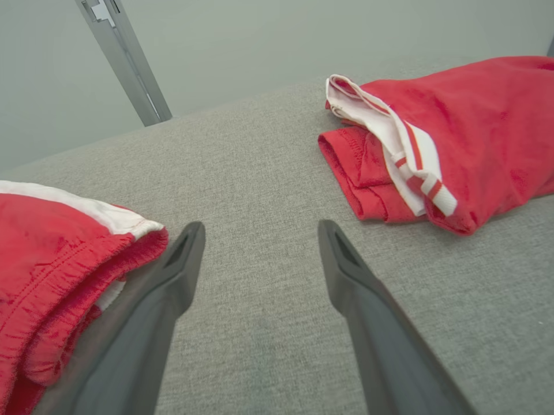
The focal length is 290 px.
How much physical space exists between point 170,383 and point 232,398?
0.032 meters

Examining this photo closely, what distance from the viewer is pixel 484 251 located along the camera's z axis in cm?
15.8

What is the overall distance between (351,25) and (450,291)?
23.12 inches

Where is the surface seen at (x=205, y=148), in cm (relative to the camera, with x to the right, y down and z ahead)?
(-6.9, -5.6, 26.7)

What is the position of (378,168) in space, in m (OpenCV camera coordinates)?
(0.065, -0.025, 0.191)

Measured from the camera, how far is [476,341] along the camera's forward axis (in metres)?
0.131

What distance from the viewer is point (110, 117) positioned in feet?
1.952

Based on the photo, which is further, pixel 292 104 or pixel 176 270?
pixel 292 104

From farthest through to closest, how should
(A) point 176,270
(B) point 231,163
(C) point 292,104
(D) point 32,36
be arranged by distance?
(D) point 32,36 → (C) point 292,104 → (B) point 231,163 → (A) point 176,270

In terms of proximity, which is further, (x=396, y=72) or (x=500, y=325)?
(x=396, y=72)

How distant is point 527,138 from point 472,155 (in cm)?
5.1

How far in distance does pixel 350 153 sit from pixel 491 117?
9.1 centimetres

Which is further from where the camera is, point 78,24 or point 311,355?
point 78,24

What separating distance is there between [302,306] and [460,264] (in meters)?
0.085

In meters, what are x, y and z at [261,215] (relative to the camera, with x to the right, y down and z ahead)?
(-0.011, 0.006, 0.193)

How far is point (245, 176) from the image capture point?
22.5 cm

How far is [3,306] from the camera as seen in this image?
118mm

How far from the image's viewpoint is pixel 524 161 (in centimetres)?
17.5

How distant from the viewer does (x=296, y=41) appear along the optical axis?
57.3 centimetres

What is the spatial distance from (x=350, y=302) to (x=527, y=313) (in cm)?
10.9

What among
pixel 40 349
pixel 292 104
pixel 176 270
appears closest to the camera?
pixel 176 270

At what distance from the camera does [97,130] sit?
60.7cm

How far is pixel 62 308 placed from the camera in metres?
0.127
